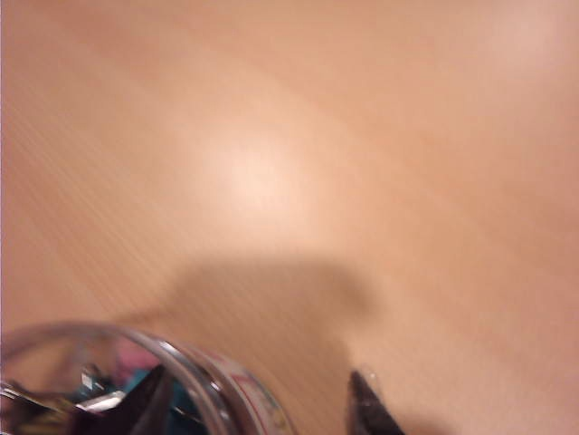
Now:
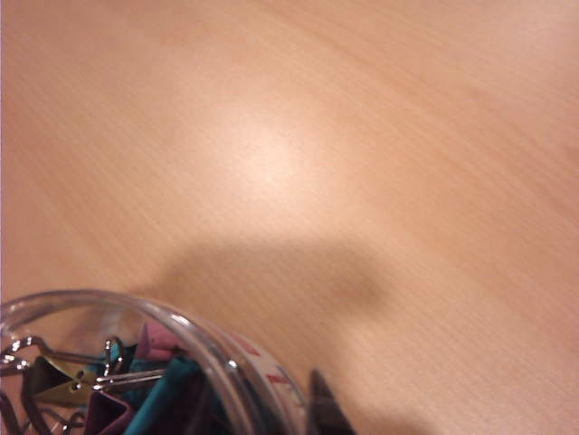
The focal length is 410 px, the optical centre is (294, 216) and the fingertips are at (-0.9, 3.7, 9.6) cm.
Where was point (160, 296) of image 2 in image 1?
[143, 322]
